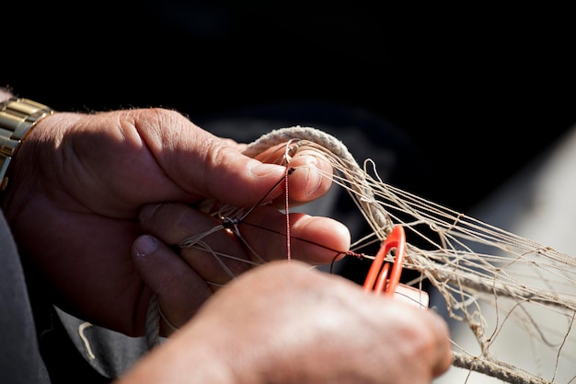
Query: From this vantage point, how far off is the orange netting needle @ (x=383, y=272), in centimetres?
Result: 44.0 centimetres.
